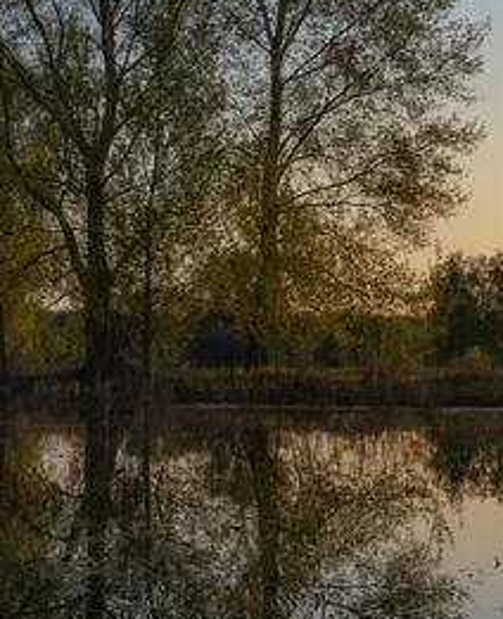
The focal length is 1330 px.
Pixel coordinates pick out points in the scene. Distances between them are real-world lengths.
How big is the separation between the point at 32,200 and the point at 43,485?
558 inches

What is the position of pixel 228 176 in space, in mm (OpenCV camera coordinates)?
(-439, -2661, 26808)

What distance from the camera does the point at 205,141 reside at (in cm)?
2650

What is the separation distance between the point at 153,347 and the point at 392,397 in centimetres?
537

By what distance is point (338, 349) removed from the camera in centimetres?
3330

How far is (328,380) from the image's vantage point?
29.5 meters

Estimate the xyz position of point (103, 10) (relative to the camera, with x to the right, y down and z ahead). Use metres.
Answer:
(-2.96, -6.02, 27.24)

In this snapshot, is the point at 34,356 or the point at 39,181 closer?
the point at 39,181

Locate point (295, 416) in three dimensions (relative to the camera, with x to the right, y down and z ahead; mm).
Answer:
(889, 2157, 26746)

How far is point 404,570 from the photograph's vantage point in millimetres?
9552

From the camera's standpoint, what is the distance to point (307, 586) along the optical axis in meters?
8.80

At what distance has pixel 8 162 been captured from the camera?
2736 cm

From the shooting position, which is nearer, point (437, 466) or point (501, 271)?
point (437, 466)

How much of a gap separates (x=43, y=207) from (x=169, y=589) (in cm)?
1955

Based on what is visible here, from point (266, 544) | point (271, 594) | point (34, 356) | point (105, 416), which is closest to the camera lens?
point (271, 594)

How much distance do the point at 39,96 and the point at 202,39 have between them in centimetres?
349

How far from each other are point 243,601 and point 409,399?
2125 cm

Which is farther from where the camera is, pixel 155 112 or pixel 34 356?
pixel 34 356

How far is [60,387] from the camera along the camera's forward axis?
91.7 ft

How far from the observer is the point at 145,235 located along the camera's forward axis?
26688mm

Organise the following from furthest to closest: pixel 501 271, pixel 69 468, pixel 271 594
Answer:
pixel 501 271 → pixel 69 468 → pixel 271 594

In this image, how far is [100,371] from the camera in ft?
92.7

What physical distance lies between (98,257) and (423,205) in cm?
667
